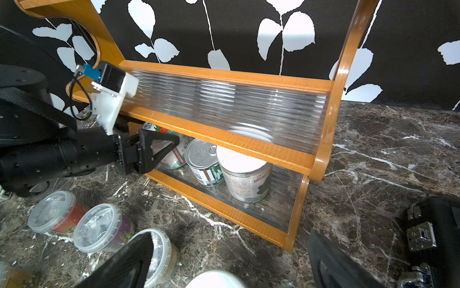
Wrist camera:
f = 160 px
lateral move to align with the silver-topped green-labelled tin can @ x=204, y=159: Left by 44 mm.
gripper advance to level with the silver-topped green-labelled tin can @ x=204, y=159: 184 mm.
the white-lidded jar @ x=243, y=172 distance from fingertips: 118 mm.
